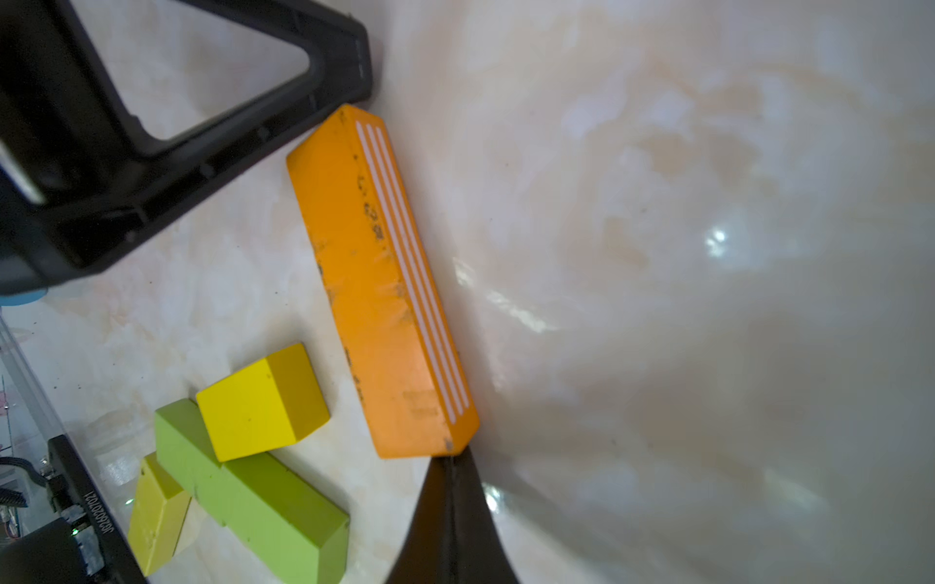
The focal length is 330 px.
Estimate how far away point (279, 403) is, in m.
0.11
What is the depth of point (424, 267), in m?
0.09
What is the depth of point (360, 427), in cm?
11.7
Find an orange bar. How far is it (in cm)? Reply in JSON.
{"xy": [414, 394], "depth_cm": 8.3}
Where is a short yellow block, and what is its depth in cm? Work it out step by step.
Pixel: (264, 408)
Edge pixels: (246, 367), (277, 447)
Size in pixels = sqrt((277 - 246)**2 + (447 - 367)**2) = 86 px
True size ~ 2.9 cm
Distance = focal length * true size / size in pixels = 330 * 2.9 / 86 = 11.1 cm
